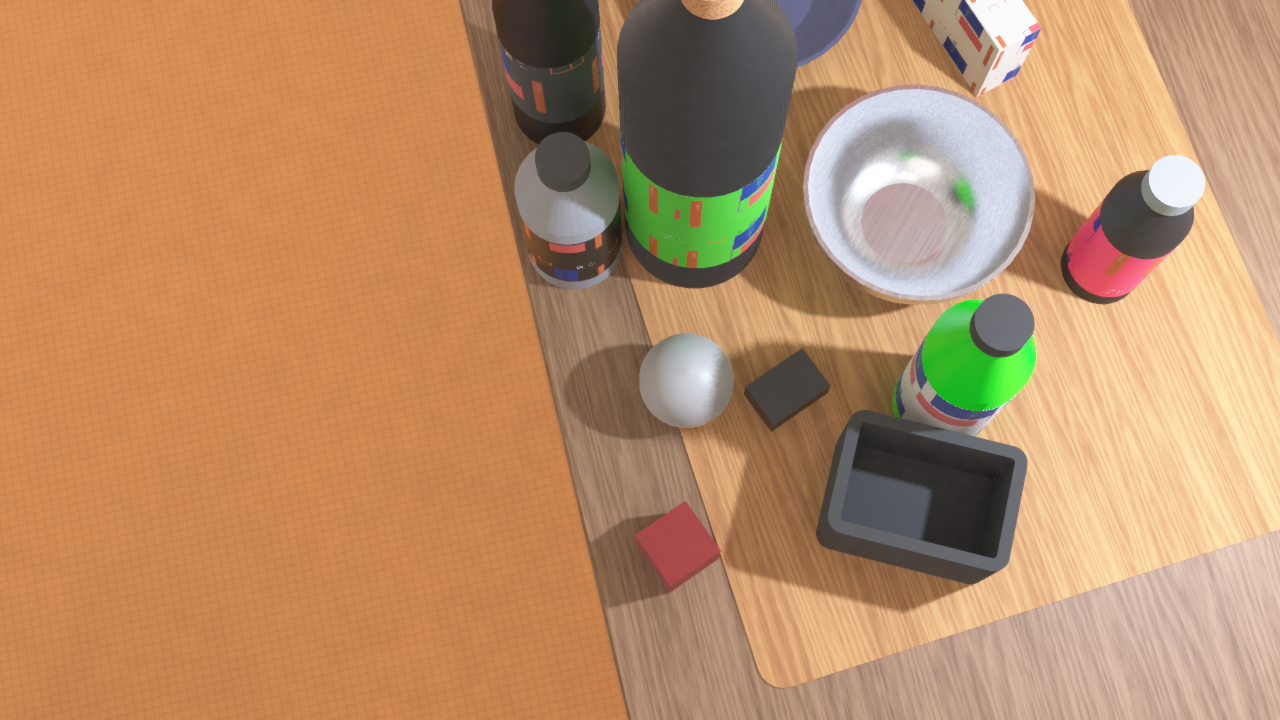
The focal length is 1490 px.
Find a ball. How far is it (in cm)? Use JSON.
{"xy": [686, 380], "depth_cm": 86.1}
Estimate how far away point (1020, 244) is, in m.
0.878
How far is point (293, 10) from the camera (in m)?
1.952
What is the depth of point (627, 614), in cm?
88.2
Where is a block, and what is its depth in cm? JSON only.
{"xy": [786, 389], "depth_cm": 89.7}
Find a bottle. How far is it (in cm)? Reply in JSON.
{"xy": [969, 365], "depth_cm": 77.1}
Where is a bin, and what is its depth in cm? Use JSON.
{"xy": [922, 498], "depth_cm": 89.5}
